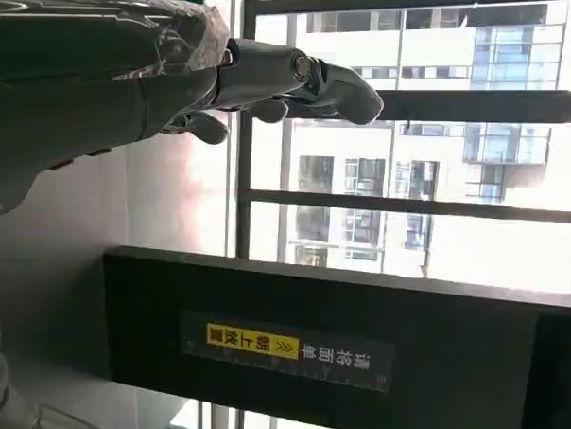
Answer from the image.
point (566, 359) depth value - 34 cm
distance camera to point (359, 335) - 38 cm
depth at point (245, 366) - 41 cm
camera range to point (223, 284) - 40 cm
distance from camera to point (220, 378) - 42 cm
